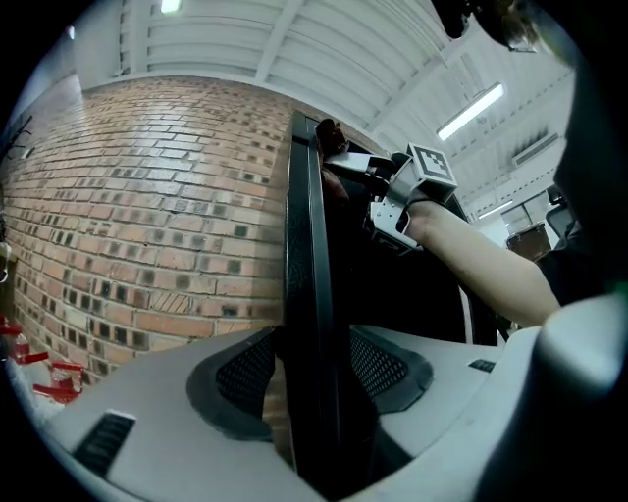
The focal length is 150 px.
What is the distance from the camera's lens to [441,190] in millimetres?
145

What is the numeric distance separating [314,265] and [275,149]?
0.754m

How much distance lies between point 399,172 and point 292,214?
13.3 centimetres

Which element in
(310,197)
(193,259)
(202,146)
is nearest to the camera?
(310,197)

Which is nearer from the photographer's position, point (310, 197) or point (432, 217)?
point (310, 197)

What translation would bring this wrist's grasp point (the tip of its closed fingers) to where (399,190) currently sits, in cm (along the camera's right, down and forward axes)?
(8.9, -12.0, 4.0)

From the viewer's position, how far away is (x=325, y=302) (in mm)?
105

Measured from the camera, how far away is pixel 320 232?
11.4 cm

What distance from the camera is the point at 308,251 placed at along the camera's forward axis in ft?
0.346

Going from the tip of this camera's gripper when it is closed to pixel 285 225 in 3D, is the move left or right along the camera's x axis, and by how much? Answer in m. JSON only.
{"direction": "left", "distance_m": 0.032}

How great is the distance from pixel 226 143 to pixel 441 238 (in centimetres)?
80.5

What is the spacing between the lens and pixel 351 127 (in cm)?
136.1

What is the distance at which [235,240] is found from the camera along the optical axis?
42.5 centimetres

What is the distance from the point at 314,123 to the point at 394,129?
7.521 feet

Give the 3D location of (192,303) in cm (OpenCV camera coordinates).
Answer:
(-32.4, 14.5, 31.5)

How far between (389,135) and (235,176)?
222.8cm

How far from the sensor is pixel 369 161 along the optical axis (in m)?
0.170

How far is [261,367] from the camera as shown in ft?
0.275

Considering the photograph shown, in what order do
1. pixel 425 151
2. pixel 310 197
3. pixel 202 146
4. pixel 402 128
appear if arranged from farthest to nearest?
pixel 402 128
pixel 202 146
pixel 425 151
pixel 310 197

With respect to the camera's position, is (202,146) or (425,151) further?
(202,146)

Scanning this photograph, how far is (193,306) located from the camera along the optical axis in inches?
12.35

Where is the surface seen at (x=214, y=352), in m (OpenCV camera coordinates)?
(-0.055, 0.057, 0.062)

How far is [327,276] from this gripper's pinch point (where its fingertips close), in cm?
3.2

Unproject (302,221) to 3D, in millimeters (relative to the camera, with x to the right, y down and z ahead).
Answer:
(-9, -21, 112)

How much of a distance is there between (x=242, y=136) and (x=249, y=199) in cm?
39.2

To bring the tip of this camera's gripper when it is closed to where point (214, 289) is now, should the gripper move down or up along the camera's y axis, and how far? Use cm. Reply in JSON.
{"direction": "down", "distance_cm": 5.9}
